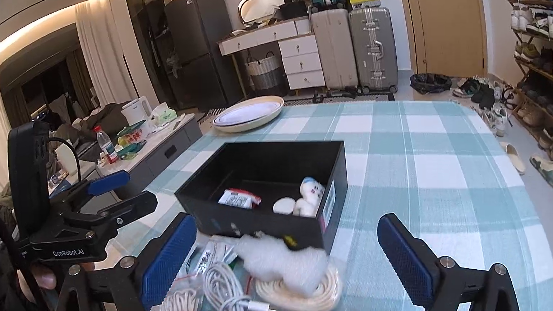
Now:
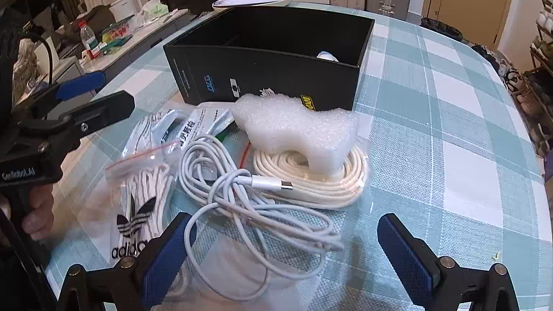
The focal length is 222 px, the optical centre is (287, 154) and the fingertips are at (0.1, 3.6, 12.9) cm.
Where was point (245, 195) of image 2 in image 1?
out of view
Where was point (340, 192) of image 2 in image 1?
[318, 305]
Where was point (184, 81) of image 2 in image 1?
[196, 218]
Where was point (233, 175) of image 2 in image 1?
[236, 300]
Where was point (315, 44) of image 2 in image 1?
[299, 171]
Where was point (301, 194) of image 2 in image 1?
[290, 309]
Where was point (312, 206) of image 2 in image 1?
out of view
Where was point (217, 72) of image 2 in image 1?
[219, 218]
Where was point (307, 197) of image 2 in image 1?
[294, 310]
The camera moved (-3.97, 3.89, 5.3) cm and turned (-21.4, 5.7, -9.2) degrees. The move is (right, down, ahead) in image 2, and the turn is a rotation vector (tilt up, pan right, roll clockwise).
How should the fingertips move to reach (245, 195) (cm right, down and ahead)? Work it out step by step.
Match in image 1: out of view, so can't triangulate
Estimated depth ≈ 11.6 cm
Right of the camera = (x − centre x) × depth / focal length = (245 − 287) × 11.6 / 222 = -2.2 cm
Down from the camera = (y − centre y) × depth / focal length = (195 − 154) × 11.6 / 222 = 2.1 cm
Offset = (right, down, depth) − fingertips = (-2.2, 2.1, 11.6) − (0.1, 3.6, 12.9) = (-2.3, -1.5, -1.3) cm
Would closing now pinch that exact spot? maybe
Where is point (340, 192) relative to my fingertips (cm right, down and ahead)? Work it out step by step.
Match in image 1: (318, 305)
Lens distortion: noticeable, but triangulation still works here
Corrected for the turn = (318, 305) rotated by (21.4, -5.7, 9.2) degrees = (278, 205)
Parallax in x = 278 − 340 = -62 px
Pixels from centre = 278 − 287 = -9 px
Depth = (focal length × move right − pixels from centre × move ahead) / parallax = (222 × (-3.97) − (-9) × 5.3) / (-62) = (-881.34 − (-47.7)) / (-62) = -833.64 / (-62) = 13.4 cm
Right of the camera = (x − centre x) × depth / focal length = (340 − 287) × 13.4 / 222 = 3.2 cm
Down from the camera = (y − centre y) × depth / focal length = (192 − 154) × 13.4 / 222 = 2.3 cm
Offset = (right, down, depth) − fingertips = (3.2, 2.3, 13.4) − (0.1, 3.6, 12.9) = (3.1, -1.3, 0.5) cm
Would closing now pinch that exact spot? maybe
